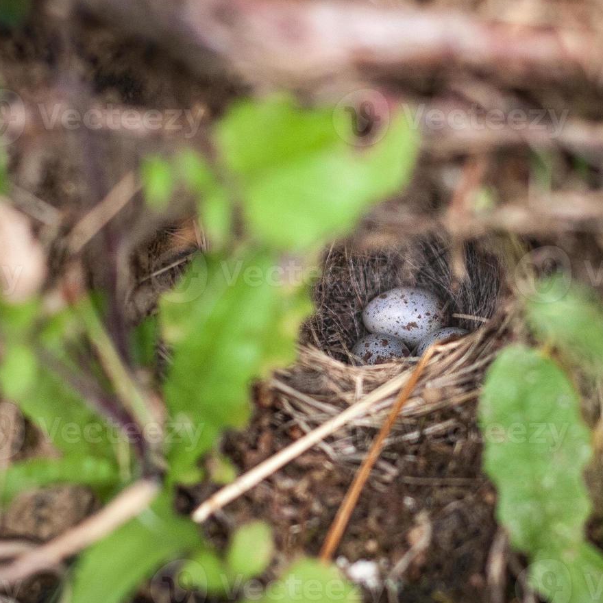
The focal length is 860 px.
- Give your best guess for how wide the bird nest is. Roughly is fine. Use a full sentence.
- The breadth of the bird nest is about 0.06 metres.
- How far from the bird nest @ <383, 381> is the dry grass blade @ <371, 462>? Roughly is fine. Use a full sentence.
- The distance of the dry grass blade @ <371, 462> from the bird nest @ <383, 381> is about 0.05 metres.
- Please compare the bird nest and the dry grass blade @ <371, 462> and say which is nearer to the camera. Use a full sentence.
- From the camera's viewpoint, the closer of the bird nest and the dry grass blade @ <371, 462> is the dry grass blade.
